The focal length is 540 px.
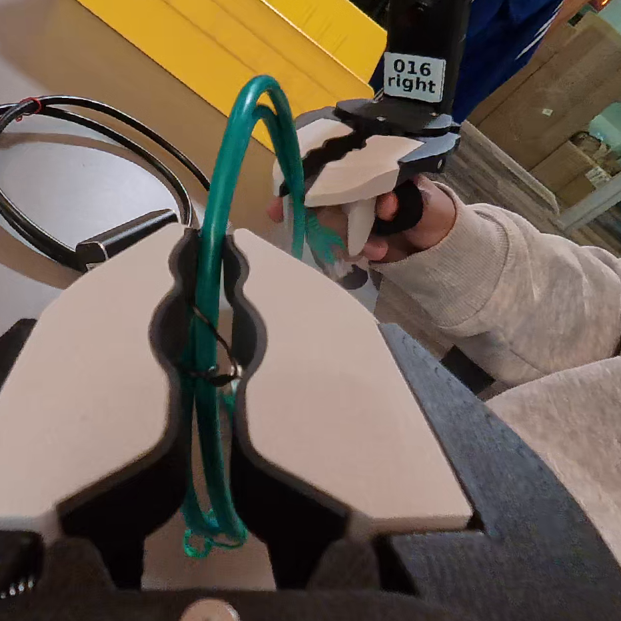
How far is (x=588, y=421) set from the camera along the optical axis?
1.173 ft

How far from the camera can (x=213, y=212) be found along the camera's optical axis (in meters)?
0.129

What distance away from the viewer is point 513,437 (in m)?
0.081

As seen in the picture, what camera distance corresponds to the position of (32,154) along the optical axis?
0.961ft

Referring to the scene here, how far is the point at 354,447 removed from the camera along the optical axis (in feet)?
0.249

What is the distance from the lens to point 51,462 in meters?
0.067

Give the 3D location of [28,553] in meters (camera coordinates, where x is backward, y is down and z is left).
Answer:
(-0.059, 0.027, 0.033)

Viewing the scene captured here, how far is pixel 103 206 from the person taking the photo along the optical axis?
30.8 cm

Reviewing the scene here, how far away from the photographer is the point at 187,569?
227mm

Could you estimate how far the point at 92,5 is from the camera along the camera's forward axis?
0.422m

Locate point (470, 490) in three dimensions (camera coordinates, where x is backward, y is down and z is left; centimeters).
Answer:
(-7.3, 2.2, -1.8)
